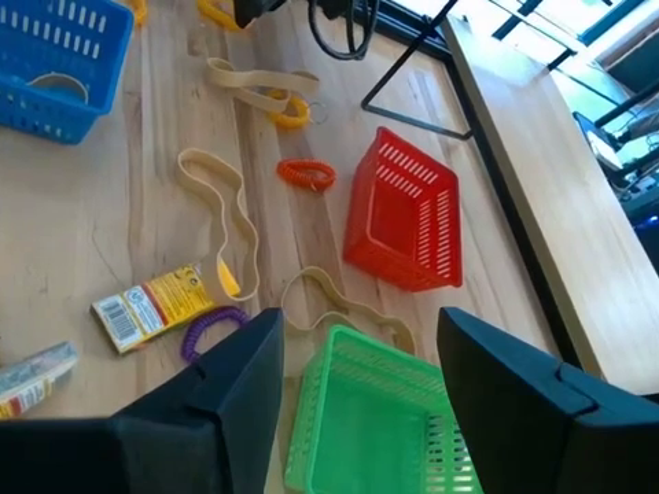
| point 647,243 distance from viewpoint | 267.8 centimetres |
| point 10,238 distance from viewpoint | 27.9 centimetres |
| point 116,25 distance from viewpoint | 34.4 centimetres |
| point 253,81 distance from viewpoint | 44.0 centimetres |
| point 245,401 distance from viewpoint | 6.9 centimetres |
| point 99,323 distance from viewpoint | 28.6 centimetres |
